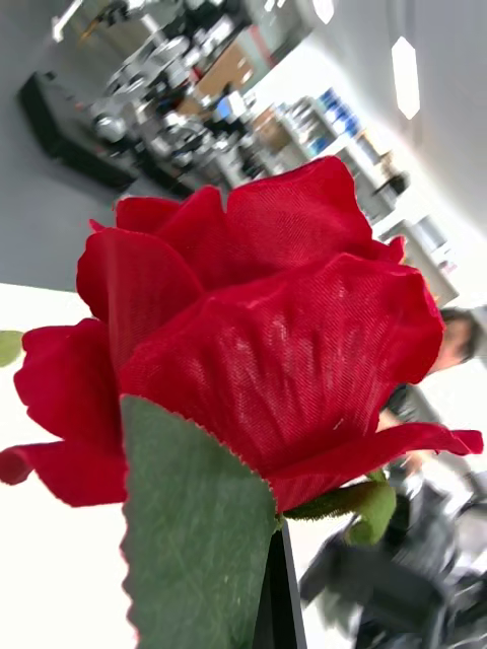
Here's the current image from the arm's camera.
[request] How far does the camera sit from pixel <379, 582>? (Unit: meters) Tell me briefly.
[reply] The distance from the camera to pixel <379, 582> is 0.34 metres.
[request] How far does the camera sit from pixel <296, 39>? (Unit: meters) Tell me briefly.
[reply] The distance from the camera to pixel <296, 39> is 6.20 metres.
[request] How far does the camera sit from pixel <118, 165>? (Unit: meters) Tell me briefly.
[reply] The distance from the camera to pixel <118, 165> is 2.77 metres.
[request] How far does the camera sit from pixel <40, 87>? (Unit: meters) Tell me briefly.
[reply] The distance from the camera to pixel <40, 87> is 2.50 metres.
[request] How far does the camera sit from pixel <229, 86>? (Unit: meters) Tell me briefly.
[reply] The distance from the camera to pixel <229, 86> is 3.73 metres.
